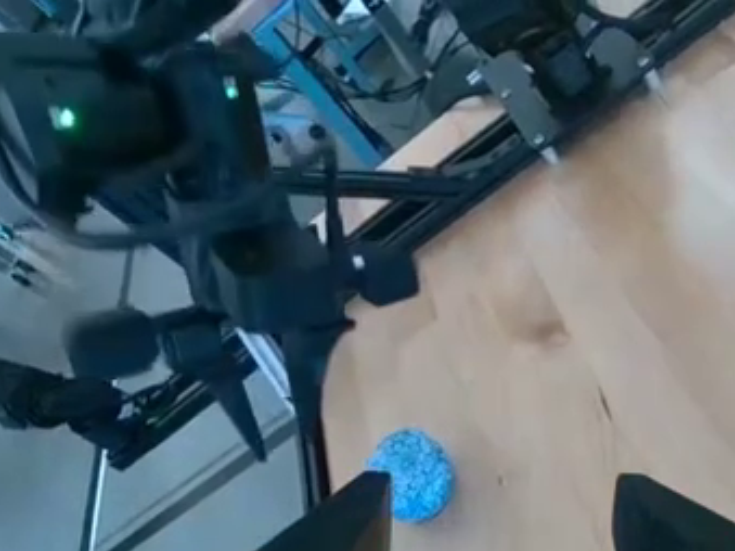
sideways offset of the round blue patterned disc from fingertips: 0.031 meters left
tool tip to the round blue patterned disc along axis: 0.335 meters
